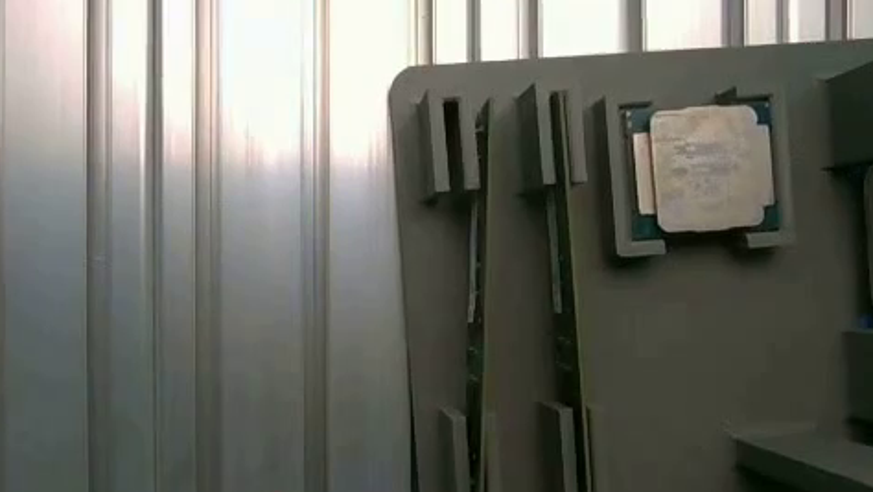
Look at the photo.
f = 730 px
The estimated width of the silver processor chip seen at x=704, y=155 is 50 millimeters.
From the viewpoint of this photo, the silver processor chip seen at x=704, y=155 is 251 millimeters away.
